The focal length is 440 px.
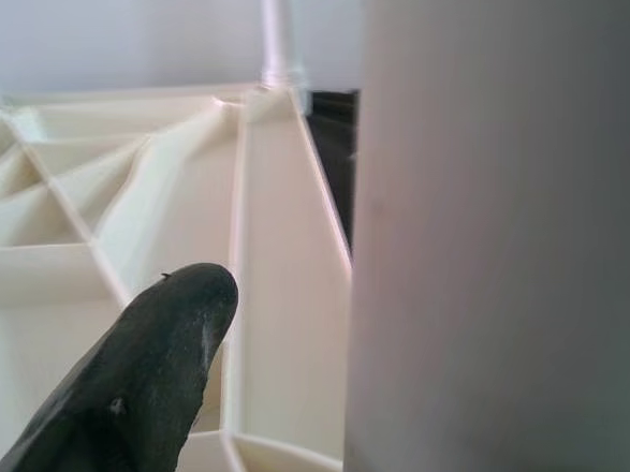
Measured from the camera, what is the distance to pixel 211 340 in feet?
0.336

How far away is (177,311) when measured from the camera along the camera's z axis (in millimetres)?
74

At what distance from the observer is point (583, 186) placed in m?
0.079

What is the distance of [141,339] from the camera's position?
0.217ft

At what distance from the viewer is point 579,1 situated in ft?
0.245

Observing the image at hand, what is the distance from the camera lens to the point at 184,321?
74 millimetres

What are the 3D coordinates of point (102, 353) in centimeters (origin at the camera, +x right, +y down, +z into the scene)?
(-3.1, 1.7, 6.4)

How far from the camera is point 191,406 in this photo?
0.341ft

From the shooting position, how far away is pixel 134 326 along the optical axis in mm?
68

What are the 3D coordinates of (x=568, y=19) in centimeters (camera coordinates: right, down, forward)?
(4.5, -3.9, 7.7)

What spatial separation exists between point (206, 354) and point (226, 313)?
1.3cm

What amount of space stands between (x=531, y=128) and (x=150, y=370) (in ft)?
0.271

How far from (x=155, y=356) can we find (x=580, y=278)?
7.9 centimetres

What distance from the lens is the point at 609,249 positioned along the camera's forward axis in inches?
3.13

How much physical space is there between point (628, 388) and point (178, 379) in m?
0.079

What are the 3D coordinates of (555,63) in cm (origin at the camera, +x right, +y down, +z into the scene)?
(4.5, -3.2, 8.1)
